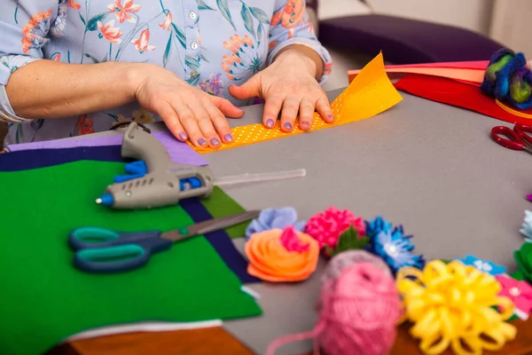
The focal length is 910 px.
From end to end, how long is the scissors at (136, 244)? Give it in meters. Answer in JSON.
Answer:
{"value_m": 0.188}
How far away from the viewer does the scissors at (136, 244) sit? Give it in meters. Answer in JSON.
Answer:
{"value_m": 0.908}
